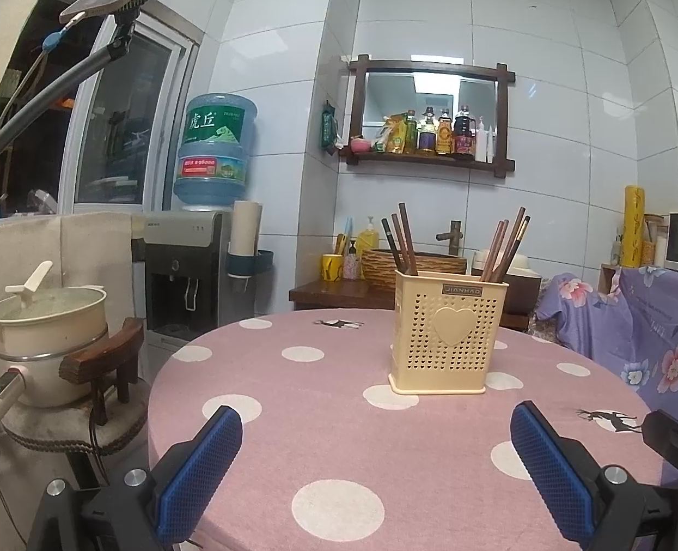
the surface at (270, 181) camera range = 1177 mm
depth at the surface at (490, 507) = 198 mm
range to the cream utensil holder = 396 mm
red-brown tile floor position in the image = not in the image
